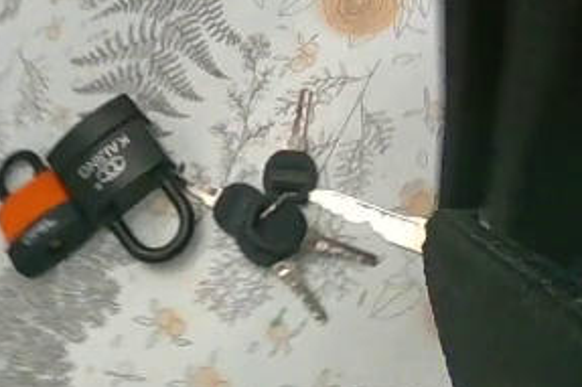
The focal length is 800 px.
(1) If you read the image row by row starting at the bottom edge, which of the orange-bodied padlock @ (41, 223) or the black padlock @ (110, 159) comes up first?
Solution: the orange-bodied padlock
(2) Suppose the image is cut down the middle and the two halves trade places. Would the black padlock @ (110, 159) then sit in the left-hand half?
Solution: no
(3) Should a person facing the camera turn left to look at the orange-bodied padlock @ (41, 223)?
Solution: no
